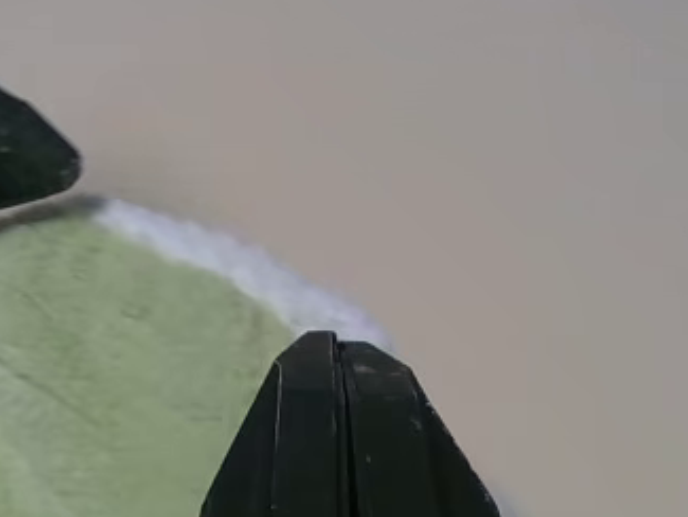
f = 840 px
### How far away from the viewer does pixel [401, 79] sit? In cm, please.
Looking through the camera, pixel [401, 79] is about 35.4 centimetres away.

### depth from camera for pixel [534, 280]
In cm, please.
The depth of pixel [534, 280] is 24.4 centimetres.

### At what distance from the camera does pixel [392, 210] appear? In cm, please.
The camera sees pixel [392, 210] at a depth of 27.4 centimetres.

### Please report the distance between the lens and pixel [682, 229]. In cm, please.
Seen from the camera, pixel [682, 229] lies at a depth of 26.4 centimetres.

